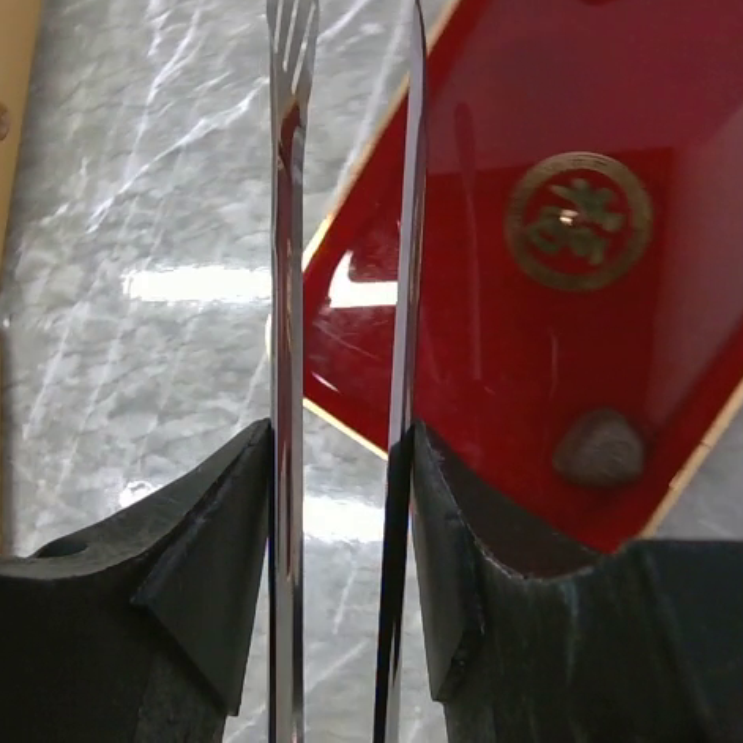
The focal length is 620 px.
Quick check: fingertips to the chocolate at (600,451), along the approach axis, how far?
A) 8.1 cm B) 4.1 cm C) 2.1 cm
B)
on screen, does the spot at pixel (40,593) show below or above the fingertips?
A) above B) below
B)
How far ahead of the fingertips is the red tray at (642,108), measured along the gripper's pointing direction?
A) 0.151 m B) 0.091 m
A)
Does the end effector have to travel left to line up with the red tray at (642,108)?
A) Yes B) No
B)
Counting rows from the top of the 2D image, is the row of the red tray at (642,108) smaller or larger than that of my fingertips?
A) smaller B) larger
A)
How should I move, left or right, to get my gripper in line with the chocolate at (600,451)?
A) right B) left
A)
